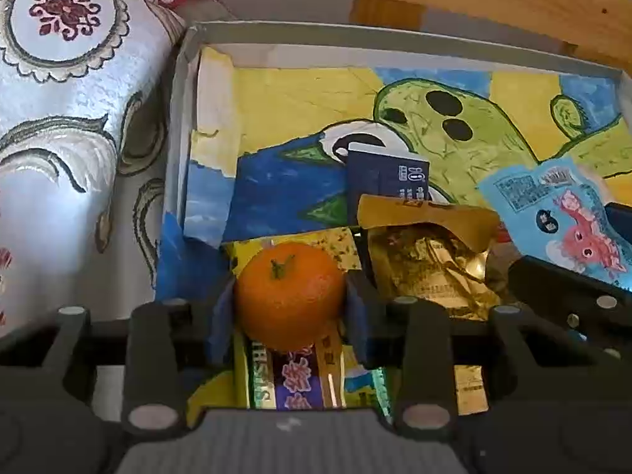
### How much jaw opening does the small orange at pixel (x=292, y=289) require?
32 millimetres

